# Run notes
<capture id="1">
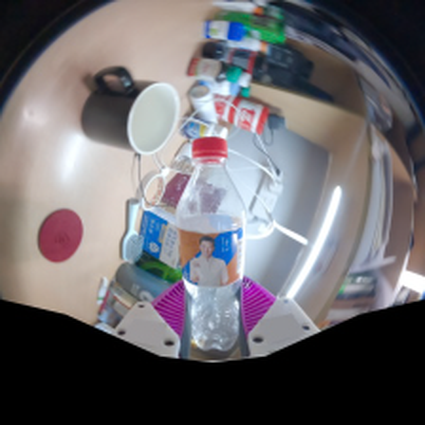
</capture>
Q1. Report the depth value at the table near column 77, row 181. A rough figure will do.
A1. 17 centimetres

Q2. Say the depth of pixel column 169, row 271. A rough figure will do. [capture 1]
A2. 46 centimetres

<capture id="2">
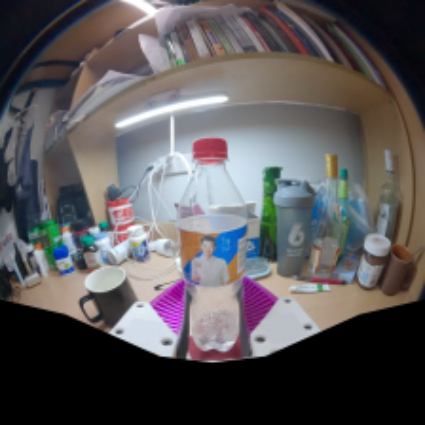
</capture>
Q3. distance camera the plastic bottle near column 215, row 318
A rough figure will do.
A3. 11 centimetres

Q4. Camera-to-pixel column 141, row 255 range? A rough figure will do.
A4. 46 centimetres

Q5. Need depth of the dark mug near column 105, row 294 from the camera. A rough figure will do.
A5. 19 centimetres

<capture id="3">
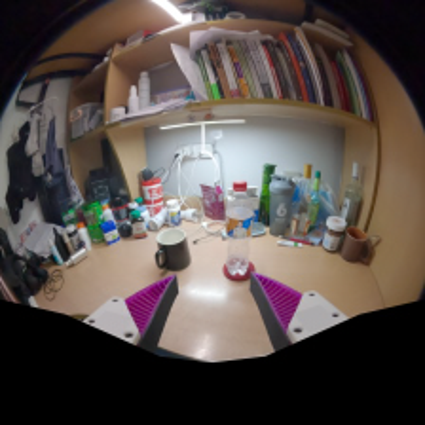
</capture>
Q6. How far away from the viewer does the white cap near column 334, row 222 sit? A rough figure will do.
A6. 46 centimetres

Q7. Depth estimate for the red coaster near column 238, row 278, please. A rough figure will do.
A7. 42 centimetres

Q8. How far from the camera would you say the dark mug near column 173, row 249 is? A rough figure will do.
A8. 44 centimetres

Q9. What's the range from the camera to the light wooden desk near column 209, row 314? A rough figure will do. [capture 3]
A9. 33 centimetres

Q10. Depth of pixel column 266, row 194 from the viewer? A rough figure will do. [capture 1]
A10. 62 centimetres

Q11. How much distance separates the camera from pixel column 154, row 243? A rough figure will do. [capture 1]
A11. 41 centimetres

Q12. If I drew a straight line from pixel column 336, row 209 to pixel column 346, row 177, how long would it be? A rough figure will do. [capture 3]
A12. 23 centimetres

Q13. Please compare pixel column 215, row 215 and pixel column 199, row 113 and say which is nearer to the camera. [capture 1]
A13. pixel column 215, row 215

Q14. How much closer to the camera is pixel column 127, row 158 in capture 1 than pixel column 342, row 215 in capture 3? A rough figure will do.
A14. 25 centimetres

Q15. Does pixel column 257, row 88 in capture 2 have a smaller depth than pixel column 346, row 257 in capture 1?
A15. no

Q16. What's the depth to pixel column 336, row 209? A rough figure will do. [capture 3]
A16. 54 centimetres

